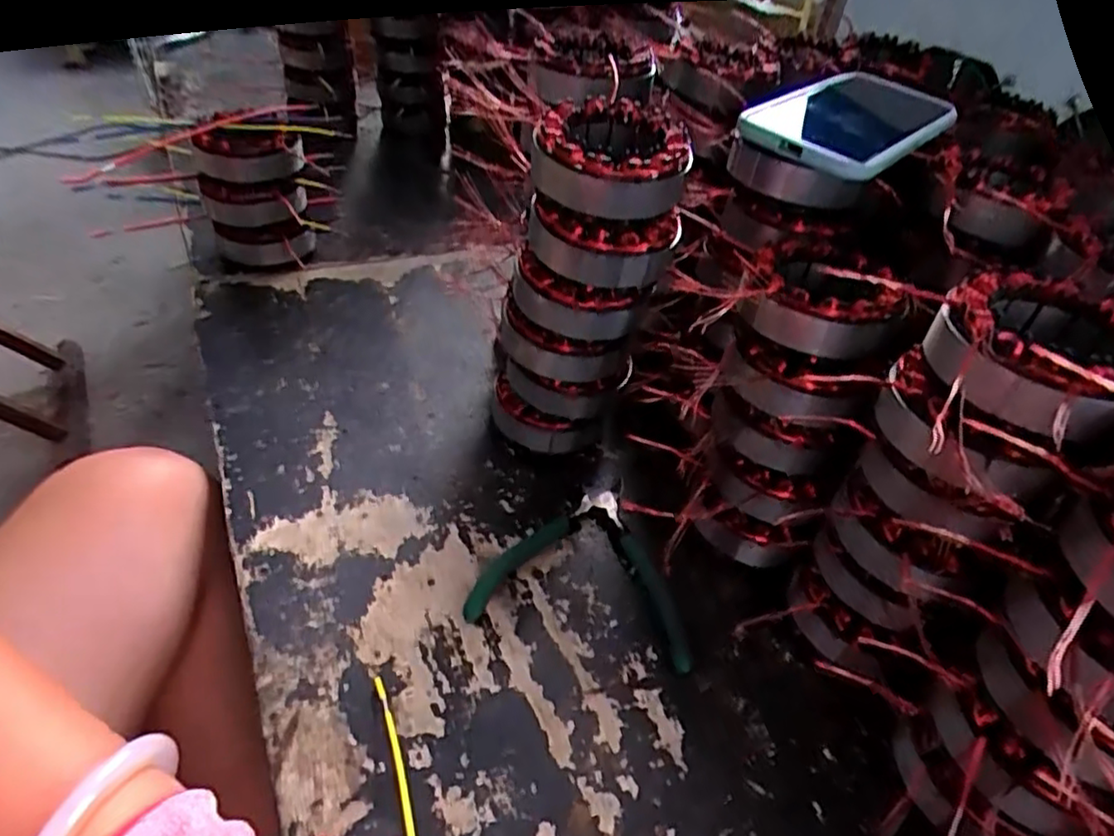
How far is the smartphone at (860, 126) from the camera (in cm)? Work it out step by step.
Edge pixels: (737, 129), (956, 111)
True size across the view ~ 13.8 cm
Apparent size = sqrt((956 - 737)**2 + (129 - 111)**2) = 220 px
Focal length ~ 670 px
Depth = focal length * true size / apparent size = 670 * 13.8 / 220 = 42.0 cm
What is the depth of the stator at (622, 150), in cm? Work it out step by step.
Edge pixels: (531, 158), (693, 158)
True size across the view ~ 9.3 cm
Apparent size = 693 - 531 = 162 px
Depth = focal length * true size / apparent size = 670 * 9.3 / 162 = 38.5 cm
